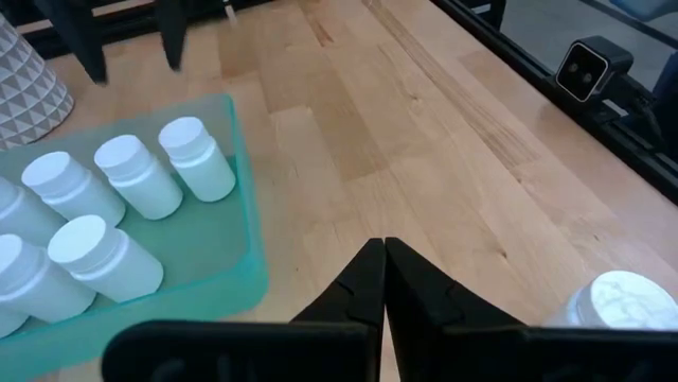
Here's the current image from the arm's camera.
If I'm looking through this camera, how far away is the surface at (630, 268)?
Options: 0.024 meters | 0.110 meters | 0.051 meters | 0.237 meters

0.237 meters

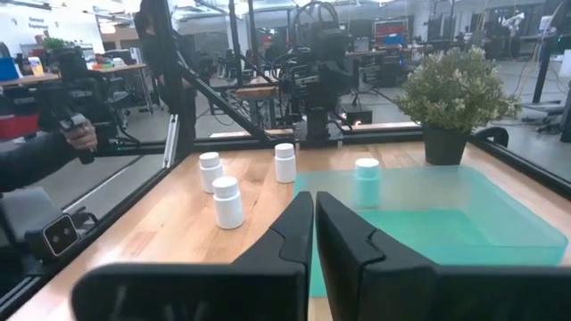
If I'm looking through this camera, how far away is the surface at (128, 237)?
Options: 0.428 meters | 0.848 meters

0.428 meters

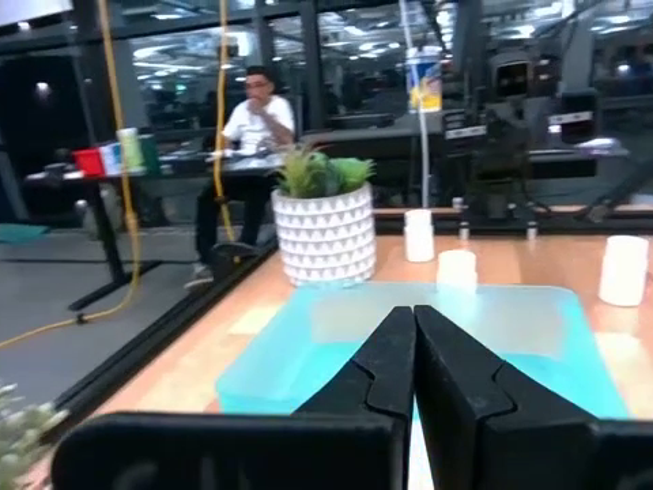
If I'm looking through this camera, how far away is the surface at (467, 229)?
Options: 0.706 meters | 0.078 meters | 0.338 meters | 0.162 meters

0.706 meters

